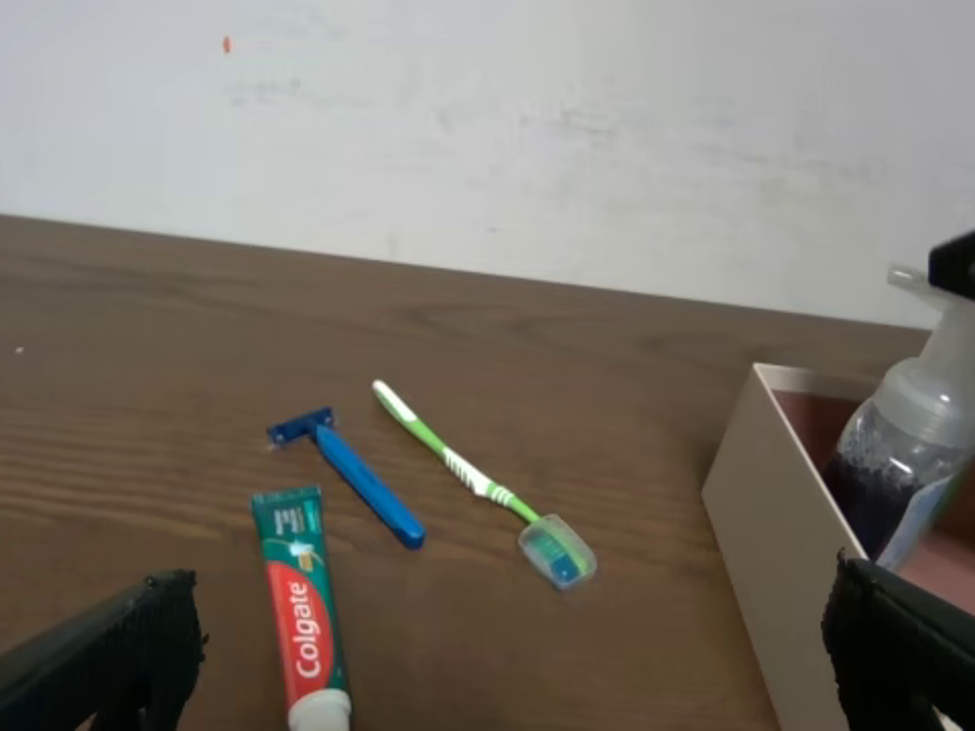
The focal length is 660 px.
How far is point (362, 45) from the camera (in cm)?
52.1
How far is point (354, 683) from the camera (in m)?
0.260
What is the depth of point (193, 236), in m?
0.599
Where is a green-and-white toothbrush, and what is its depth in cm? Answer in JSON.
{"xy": [557, 549], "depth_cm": 31.8}
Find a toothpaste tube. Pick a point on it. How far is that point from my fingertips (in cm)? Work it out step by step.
Where the fingertips would meet: at (495, 600), depth: about 9.5 cm
Toothpaste tube: at (285, 510), depth: about 31.9 cm
Forward = object depth - fingertip depth = 31.9 - 9.5 = 22.4 cm
Right of the fingertips: about -10.4 cm
Down from the fingertips: about 3.6 cm
Distance = sqrt(forward^2 + right^2 + down^2) = sqrt(22.4^2 + (-10.4)^2 + 3.6^2) = 25.0 cm
